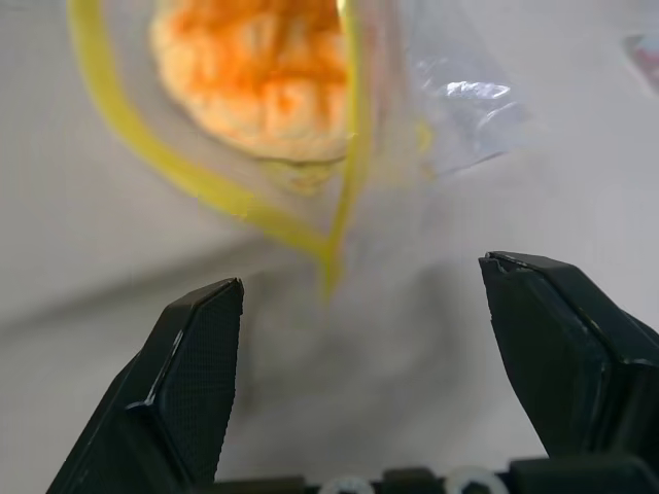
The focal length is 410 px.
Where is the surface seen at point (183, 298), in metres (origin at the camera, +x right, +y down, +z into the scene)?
(-0.029, 0.011, 0.083)

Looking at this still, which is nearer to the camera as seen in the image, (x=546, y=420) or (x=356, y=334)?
(x=546, y=420)

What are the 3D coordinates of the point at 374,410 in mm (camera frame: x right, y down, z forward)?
(12, 42, 104)

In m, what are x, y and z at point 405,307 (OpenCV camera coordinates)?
(0.023, 0.018, 0.116)

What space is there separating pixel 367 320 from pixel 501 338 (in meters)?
0.036

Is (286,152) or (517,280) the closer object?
(517,280)

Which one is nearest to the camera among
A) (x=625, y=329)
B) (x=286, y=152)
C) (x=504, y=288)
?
(x=625, y=329)

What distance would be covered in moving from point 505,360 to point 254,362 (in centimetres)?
6.0

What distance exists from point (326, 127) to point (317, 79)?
0.016 m

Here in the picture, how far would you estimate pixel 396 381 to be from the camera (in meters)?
0.108

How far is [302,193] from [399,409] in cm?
6.6

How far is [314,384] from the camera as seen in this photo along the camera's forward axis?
10.4 cm

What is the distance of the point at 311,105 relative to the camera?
0.126m

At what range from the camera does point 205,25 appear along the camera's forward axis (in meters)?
0.125

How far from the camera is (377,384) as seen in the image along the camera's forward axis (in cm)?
10.7

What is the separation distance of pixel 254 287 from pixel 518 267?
6.5 centimetres

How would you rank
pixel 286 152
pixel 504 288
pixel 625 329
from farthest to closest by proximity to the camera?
pixel 286 152 > pixel 504 288 > pixel 625 329

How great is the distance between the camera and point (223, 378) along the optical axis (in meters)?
0.084

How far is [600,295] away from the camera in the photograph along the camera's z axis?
0.218ft

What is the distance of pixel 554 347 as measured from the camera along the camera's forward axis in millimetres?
67

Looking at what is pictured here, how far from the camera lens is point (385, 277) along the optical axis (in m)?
0.118

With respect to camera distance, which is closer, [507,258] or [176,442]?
[176,442]

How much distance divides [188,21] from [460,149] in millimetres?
105
